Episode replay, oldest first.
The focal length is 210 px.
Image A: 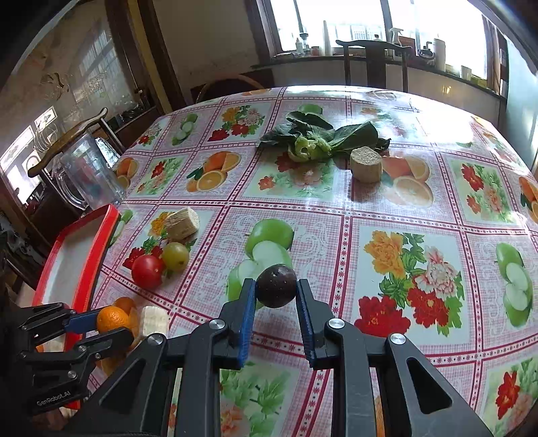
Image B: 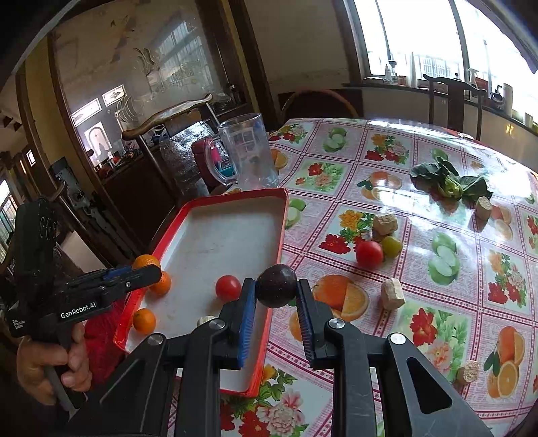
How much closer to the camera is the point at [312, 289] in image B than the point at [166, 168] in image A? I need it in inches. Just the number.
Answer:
4
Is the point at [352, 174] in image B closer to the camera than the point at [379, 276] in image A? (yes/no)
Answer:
no
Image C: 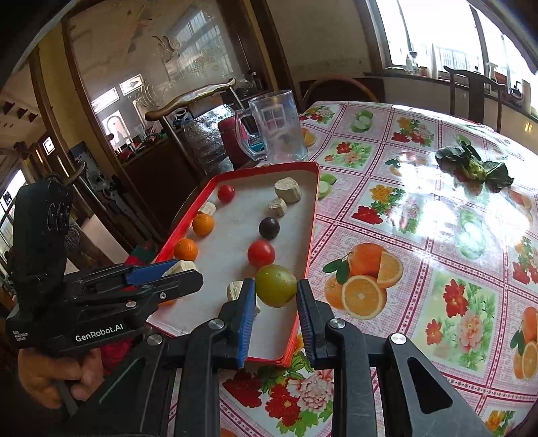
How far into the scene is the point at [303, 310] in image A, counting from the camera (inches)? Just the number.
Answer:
4
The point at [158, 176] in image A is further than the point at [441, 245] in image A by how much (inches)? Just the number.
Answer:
7
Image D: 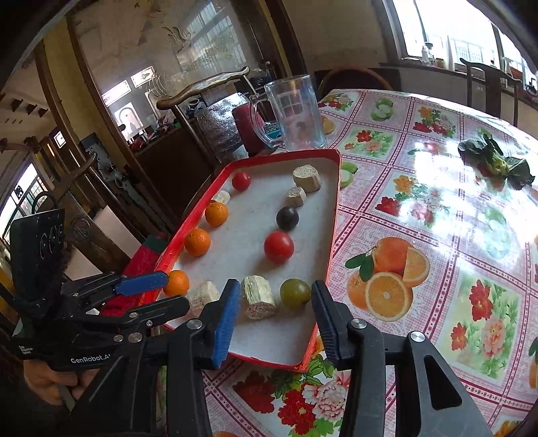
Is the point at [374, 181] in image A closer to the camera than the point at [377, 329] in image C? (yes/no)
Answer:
no
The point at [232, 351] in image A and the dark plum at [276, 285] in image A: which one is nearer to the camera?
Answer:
point at [232, 351] in image A
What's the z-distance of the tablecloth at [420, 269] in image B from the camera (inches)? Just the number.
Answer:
8
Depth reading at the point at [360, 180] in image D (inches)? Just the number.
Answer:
11
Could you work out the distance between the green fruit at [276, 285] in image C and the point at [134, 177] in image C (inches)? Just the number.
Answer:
48
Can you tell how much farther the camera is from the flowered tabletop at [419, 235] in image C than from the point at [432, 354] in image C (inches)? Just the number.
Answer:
4
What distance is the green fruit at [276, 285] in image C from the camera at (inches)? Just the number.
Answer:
5
